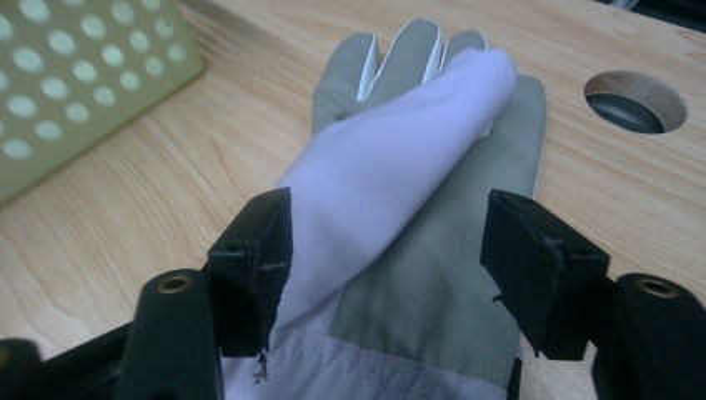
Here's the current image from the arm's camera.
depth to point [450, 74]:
13.8 cm
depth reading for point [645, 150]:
17.9 cm
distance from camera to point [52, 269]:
15.7 cm
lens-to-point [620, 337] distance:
5.8 cm
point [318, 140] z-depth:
14.2 cm
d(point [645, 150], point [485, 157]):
8.8 cm
